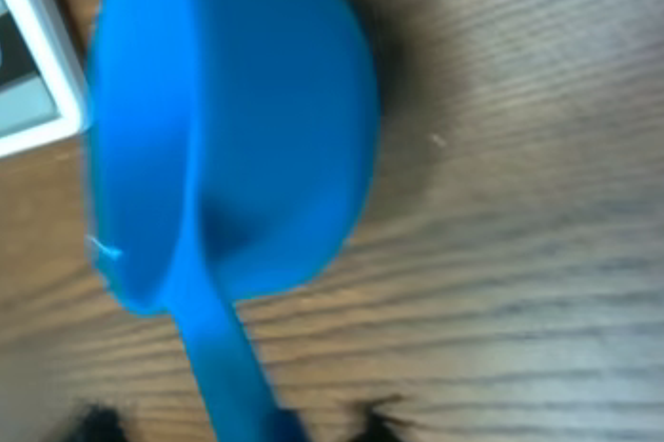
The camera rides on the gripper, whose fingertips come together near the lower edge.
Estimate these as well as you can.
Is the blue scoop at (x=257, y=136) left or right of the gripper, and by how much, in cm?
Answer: Right 0.2 cm
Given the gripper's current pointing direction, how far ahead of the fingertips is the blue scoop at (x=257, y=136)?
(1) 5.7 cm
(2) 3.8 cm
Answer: (2) 3.8 cm
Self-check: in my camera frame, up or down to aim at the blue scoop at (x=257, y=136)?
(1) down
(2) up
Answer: (2) up
